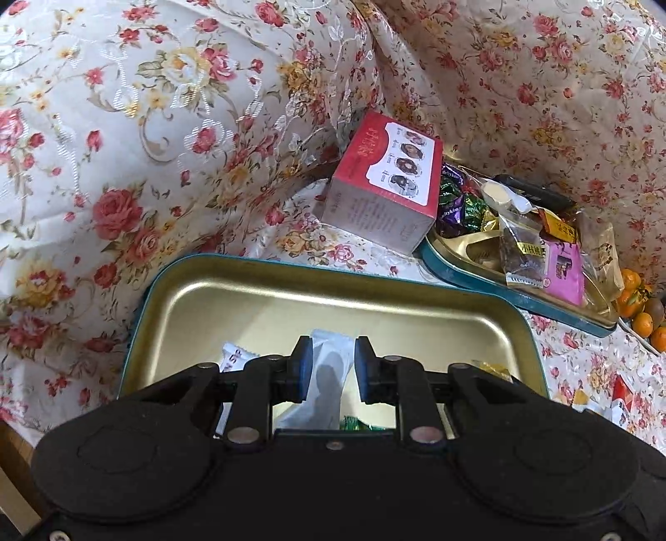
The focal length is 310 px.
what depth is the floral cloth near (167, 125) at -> 128 mm
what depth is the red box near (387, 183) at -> 267 mm
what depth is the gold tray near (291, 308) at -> 238 mm
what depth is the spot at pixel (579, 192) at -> 341 mm
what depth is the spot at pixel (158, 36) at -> 113 mm
